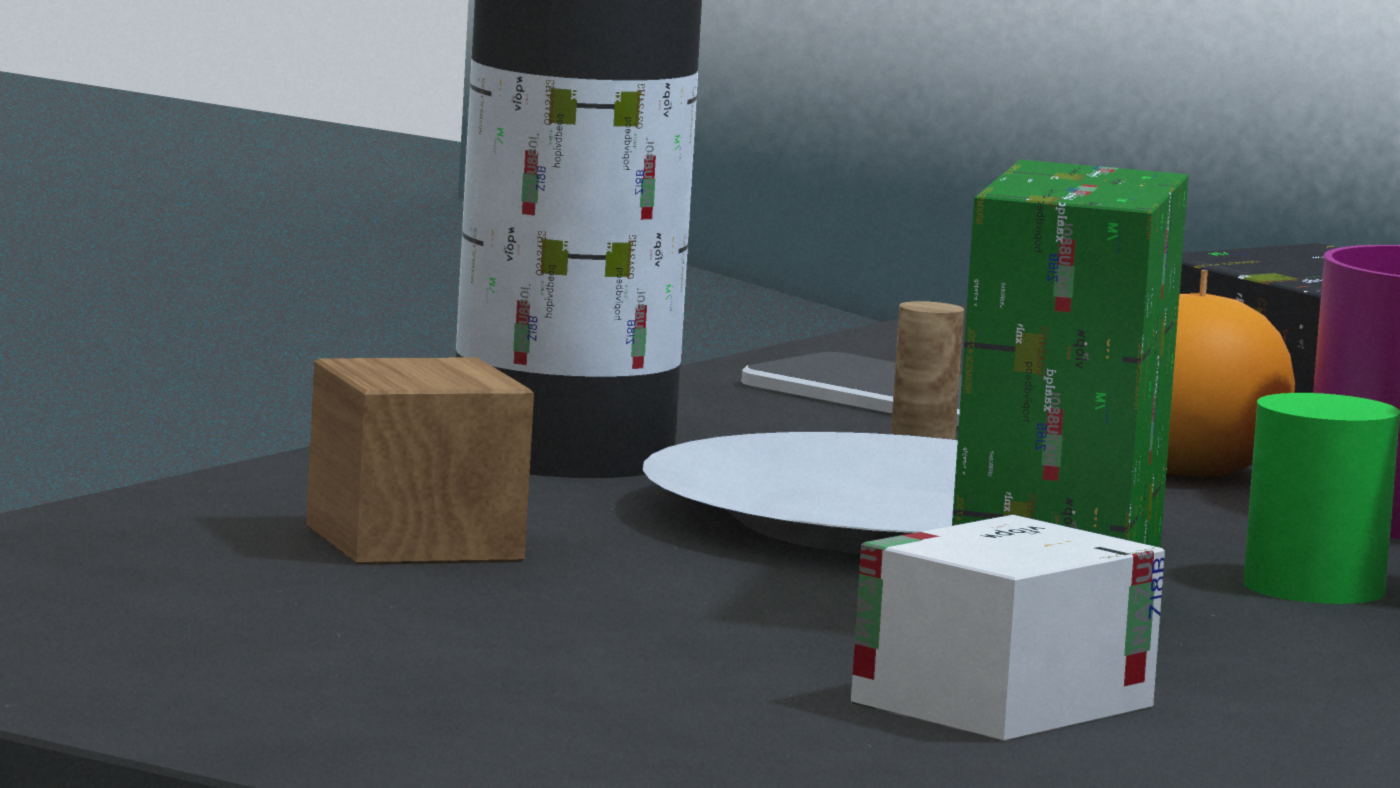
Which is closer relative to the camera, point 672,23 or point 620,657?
point 620,657

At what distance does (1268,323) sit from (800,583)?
0.312 m

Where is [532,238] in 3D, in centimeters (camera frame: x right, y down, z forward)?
(-6.4, -6.0, 235.5)

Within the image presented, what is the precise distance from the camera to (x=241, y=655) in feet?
6.697

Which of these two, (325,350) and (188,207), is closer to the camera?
(325,350)

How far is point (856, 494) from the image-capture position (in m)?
2.350

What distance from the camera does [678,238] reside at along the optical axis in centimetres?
237.9

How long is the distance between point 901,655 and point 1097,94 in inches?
176.27

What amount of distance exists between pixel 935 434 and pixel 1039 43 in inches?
162.60

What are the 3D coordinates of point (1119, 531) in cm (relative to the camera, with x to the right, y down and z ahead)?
(14.5, 4.7, 211.6)

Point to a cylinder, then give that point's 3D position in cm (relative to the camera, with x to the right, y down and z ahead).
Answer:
(1321, 498), at (22.4, 3.8, 221.8)

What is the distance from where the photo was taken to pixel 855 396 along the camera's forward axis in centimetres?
254.5

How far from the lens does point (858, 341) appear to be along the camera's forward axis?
2.709 m

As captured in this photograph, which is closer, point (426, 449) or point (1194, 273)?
point (426, 449)

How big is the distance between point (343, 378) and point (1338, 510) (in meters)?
0.362

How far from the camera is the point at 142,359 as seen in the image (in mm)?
6300

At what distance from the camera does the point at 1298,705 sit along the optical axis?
2.061m

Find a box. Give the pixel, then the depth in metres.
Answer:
(1007, 626), 1.978 metres

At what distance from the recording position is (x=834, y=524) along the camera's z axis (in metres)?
2.292
